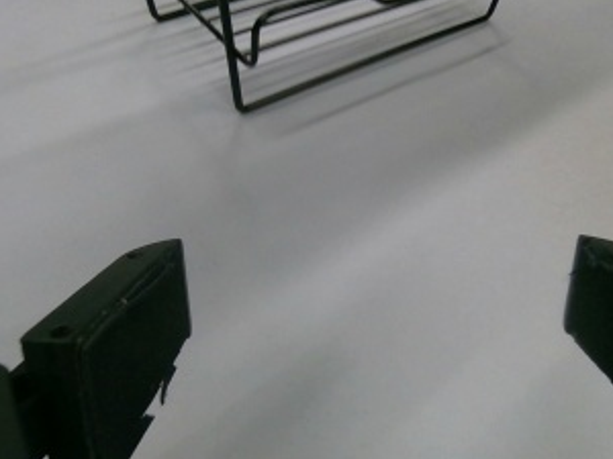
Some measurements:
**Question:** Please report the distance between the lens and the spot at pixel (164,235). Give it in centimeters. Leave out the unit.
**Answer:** 18.6

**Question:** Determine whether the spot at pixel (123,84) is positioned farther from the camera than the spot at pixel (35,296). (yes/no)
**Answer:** Yes

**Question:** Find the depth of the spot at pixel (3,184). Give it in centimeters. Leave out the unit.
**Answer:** 20.1

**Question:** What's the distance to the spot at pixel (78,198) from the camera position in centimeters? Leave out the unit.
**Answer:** 19.7

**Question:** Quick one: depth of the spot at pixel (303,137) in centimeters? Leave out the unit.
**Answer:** 22.4

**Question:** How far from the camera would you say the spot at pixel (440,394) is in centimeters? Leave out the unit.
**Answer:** 14.8

